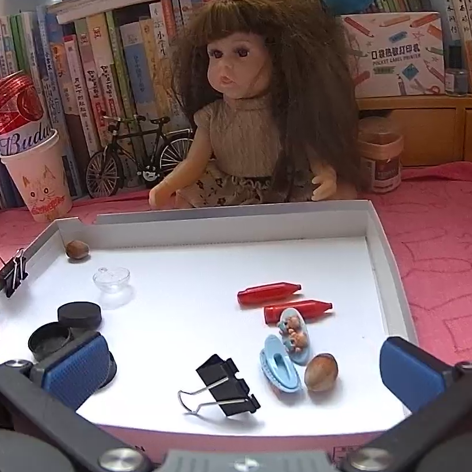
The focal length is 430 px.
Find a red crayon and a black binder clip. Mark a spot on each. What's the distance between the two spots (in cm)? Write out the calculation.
Red crayon: pixel (274, 292), depth ≈ 30.5 cm
Black binder clip: pixel (232, 395), depth ≈ 21.3 cm
Gap in the image plane ≈ 5.1 cm
Depth gap = 30.5 - 21.3 = 9.2 cm
Distance = sqrt(gap in the image plane^2 + depth gap^2) = sqrt(5.1^2 + 9.2^2) = 10.5 cm
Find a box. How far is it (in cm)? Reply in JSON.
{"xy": [395, 50], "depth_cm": 43.2}
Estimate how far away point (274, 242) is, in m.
0.38
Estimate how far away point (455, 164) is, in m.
0.46
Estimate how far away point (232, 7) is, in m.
0.34
